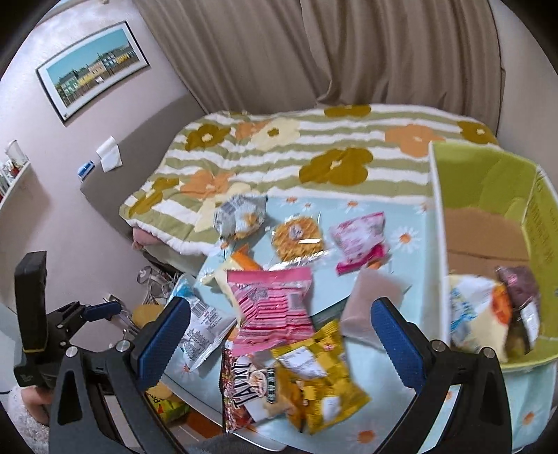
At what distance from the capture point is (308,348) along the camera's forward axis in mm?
199

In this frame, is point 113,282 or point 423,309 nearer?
point 423,309

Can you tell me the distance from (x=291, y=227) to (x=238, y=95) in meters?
1.547

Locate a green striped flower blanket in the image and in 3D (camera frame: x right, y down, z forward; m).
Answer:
(296, 150), at (0.075, -0.395, 0.907)

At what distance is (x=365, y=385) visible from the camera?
0.204 metres

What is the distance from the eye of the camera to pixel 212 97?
1.368 meters

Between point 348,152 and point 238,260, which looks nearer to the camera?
point 238,260

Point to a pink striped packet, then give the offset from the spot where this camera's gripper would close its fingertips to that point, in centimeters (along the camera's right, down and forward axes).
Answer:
(275, 307), offset (-0.6, 4.3, 11.1)

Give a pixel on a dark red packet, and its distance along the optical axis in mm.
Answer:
[240, 384], 192 mm

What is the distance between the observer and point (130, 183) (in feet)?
3.344

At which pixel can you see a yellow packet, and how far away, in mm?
(314, 374), 180 mm

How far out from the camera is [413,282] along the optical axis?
26.4 centimetres

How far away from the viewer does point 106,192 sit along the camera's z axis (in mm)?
915

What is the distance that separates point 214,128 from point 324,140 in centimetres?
76.4

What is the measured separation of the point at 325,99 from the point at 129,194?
1.344 metres

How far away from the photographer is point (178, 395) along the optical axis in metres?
0.229

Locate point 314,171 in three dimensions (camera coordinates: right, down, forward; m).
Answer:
(0.129, -0.248, 0.764)

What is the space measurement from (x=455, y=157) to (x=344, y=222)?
9.04 inches

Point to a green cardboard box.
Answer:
(488, 196)

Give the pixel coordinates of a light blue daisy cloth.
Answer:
[390,412]

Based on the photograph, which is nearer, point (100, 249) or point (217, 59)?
point (100, 249)

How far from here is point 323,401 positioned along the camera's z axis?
0.169 metres

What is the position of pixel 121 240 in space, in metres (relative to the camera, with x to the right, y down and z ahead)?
(-0.997, 0.012, 1.086)
